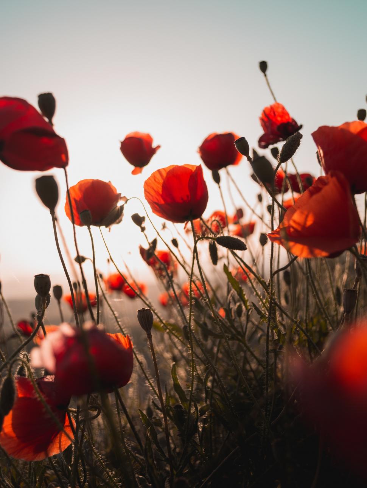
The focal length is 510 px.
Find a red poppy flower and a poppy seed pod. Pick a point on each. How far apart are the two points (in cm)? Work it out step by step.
Red poppy flower: pixel (85, 364), depth ≈ 23.4 cm
Poppy seed pod: pixel (48, 191), depth ≈ 29.8 cm
Gap across the image ≈ 9.2 cm
Depth gap = 29.8 - 23.4 = 6.4 cm
Total distance = sqrt(gap across the image^2 + depth gap^2) = sqrt(9.2^2 + 6.4^2) = 11.2 cm
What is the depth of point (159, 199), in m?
0.402
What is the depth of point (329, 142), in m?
0.284
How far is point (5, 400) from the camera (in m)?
0.268
